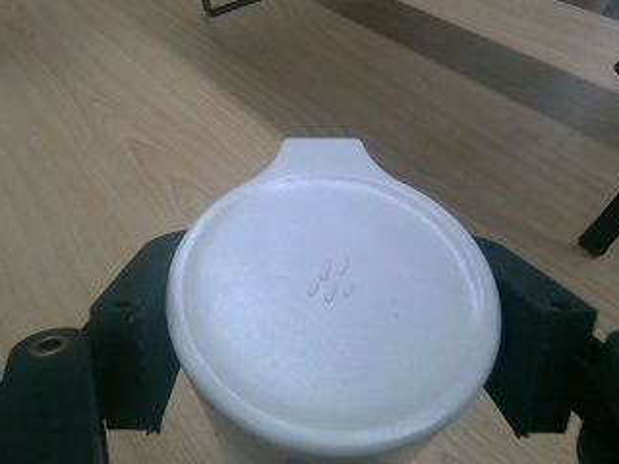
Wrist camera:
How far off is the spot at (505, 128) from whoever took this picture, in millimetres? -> 448 millimetres
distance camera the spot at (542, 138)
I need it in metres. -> 0.440 metres
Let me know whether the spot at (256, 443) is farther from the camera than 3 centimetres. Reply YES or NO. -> YES
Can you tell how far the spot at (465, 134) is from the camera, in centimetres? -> 43.9 centimetres
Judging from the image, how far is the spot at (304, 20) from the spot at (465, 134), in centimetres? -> 31.8 centimetres
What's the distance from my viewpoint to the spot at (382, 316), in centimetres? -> 7.9 centimetres
